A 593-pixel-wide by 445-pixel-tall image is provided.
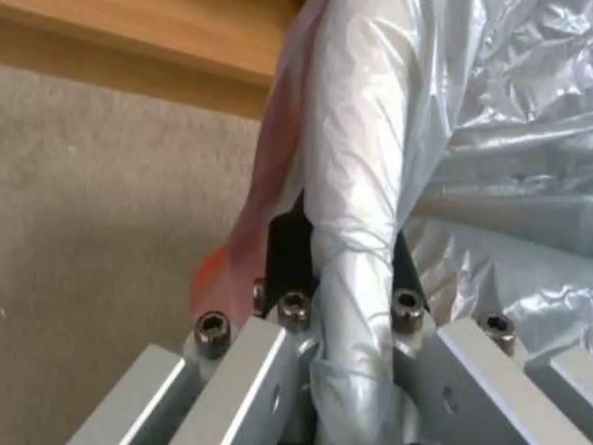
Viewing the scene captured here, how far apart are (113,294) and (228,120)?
0.629ft

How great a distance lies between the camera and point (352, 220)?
0.338 feet

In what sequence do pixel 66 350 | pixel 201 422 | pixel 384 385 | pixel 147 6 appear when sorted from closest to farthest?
1. pixel 201 422
2. pixel 384 385
3. pixel 66 350
4. pixel 147 6

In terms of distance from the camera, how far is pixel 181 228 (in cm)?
39.1

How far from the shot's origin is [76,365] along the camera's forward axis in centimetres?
31.6

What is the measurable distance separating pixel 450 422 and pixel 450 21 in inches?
3.53

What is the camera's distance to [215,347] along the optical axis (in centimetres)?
9.7

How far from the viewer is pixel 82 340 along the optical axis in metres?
0.323

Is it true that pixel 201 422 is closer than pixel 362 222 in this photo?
Yes

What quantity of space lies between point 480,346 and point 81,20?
1.232ft

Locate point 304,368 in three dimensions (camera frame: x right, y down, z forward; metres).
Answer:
(0.002, 0.027, 0.101)

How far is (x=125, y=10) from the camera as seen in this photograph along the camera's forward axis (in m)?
0.368

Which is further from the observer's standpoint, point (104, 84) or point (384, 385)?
point (104, 84)

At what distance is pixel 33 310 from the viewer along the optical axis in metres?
0.315

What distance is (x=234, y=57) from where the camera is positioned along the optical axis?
1.332 ft

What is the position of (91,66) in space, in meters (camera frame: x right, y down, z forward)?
(-0.199, -0.114, 0.388)

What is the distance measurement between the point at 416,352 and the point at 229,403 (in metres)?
0.046

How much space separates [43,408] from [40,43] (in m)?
0.238

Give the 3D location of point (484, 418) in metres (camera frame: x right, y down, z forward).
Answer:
(0.035, 0.027, 0.077)

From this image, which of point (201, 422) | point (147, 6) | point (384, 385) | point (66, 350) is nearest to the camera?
point (201, 422)

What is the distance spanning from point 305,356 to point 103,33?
1.119 ft

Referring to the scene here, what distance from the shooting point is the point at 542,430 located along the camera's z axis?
69mm
